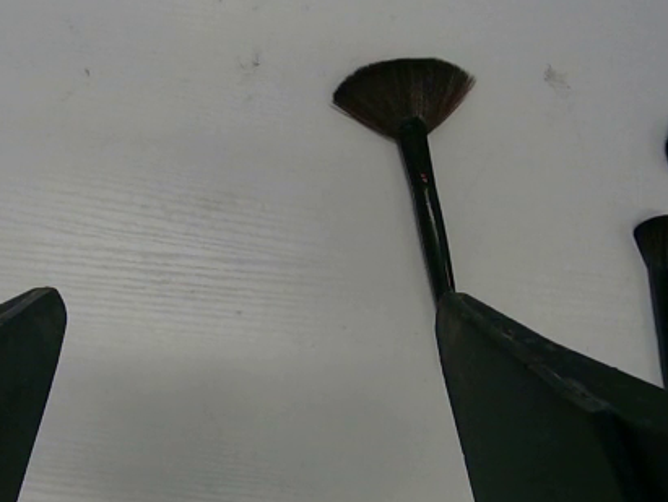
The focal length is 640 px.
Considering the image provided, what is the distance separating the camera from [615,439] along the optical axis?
0.076 metres

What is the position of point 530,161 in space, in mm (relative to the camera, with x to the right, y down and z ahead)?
(120, -55, 401)

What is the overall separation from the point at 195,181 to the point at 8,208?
0.099 meters

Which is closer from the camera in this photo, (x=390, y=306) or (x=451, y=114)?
(x=390, y=306)

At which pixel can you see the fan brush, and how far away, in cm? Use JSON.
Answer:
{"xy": [408, 116], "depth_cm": 37.3}

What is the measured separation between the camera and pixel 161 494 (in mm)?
321

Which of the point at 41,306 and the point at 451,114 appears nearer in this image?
the point at 41,306

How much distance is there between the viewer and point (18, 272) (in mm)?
314

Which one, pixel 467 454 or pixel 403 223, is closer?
pixel 467 454

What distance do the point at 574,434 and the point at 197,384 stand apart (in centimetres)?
27.1

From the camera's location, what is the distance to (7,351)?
11.5cm

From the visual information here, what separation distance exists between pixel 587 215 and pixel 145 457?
0.296 meters

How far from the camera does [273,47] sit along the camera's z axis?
0.365 m

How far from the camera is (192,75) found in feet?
1.149

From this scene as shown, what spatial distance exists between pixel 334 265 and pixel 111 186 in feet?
0.425

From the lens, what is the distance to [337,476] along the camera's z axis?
0.346 metres

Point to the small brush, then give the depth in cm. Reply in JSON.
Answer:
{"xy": [662, 285], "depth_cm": 40.8}

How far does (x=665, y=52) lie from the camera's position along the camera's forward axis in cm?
43.8

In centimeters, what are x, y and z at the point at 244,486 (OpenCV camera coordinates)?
(-4.7, 12.3, 33.3)
